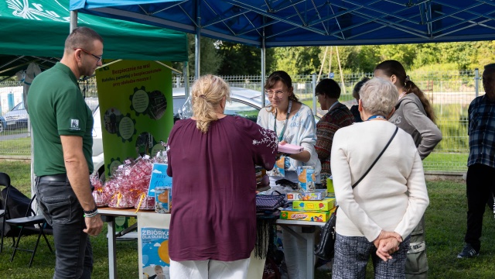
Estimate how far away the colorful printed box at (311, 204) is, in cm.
338.1
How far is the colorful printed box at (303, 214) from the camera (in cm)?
336.7
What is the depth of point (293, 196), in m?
3.502
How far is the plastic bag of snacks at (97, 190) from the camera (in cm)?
384.2
